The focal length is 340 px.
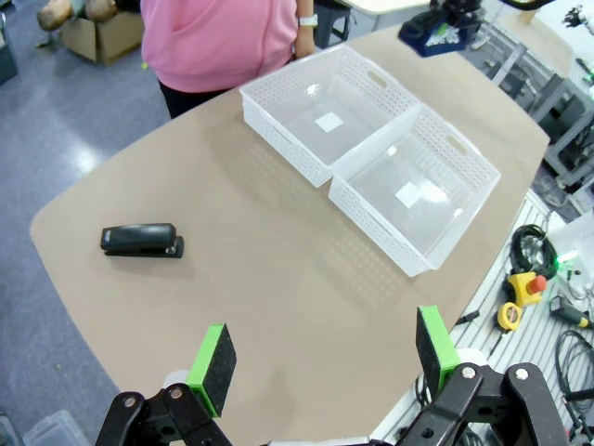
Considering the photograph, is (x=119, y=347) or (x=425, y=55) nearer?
(x=119, y=347)

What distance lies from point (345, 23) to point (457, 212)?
78.05 inches

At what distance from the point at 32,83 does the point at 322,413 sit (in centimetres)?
262.6

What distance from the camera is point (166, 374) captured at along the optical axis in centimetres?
39.1

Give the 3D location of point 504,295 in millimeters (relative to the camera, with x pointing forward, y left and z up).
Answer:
(710, -504, -162)

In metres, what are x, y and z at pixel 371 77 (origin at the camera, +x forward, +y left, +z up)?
(0.656, -0.155, 0.320)

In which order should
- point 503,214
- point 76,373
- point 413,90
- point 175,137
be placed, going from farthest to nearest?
point 76,373
point 413,90
point 503,214
point 175,137

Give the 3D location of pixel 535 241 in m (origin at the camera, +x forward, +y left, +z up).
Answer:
(0.770, -0.651, -0.034)

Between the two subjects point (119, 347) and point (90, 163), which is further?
point (90, 163)

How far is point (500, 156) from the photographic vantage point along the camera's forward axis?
2.344ft

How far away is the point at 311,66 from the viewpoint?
0.625 metres

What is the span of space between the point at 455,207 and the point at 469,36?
0.416 meters

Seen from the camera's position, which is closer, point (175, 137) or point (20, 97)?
point (175, 137)

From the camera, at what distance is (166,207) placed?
495mm

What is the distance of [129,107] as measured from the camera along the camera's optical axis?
5.563ft

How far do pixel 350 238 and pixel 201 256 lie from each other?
231mm

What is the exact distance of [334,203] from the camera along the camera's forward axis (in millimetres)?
553

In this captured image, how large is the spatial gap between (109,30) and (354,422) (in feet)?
7.415

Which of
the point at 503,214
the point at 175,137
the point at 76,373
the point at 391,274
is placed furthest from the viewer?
the point at 76,373

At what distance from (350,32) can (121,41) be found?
1705mm

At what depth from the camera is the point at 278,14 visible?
0.656 metres

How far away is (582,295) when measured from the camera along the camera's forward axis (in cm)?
71.6

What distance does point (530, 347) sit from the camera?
25.69 inches
